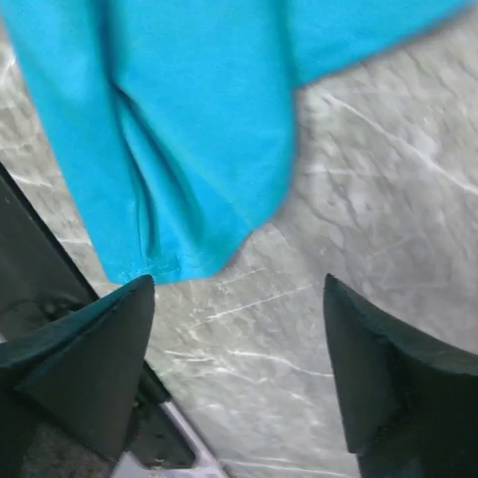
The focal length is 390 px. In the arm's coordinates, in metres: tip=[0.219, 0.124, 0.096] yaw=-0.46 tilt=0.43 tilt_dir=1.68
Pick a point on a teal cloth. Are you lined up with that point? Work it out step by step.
Teal cloth: at (164, 99)
Spot straight below the gripper: (270, 216)
Offset right in the picture ≈ -0.057 m
Offset up in the picture ≈ 0.054 m
Picture right, in the arm's axes = (cos(yaw), sin(yaw)) = (cos(-0.46), sin(-0.46)) = (0.896, -0.444)
Picture up, in the arm's axes = (-sin(yaw), cos(yaw)) = (0.444, 0.896)
Move = offset right × picture right + offset up × picture up = -0.057 × (0.896, -0.444) + 0.054 × (0.444, 0.896) = (-0.027, 0.074) m
Target = tip + move = (0.219, 0.124) + (-0.027, 0.074) = (0.192, 0.198) m
Length of the move = √((-0.027)² + 0.074²) = 0.079 m
Lined up (within 0.02 m)? 0.079 ≥ 0.02, so no
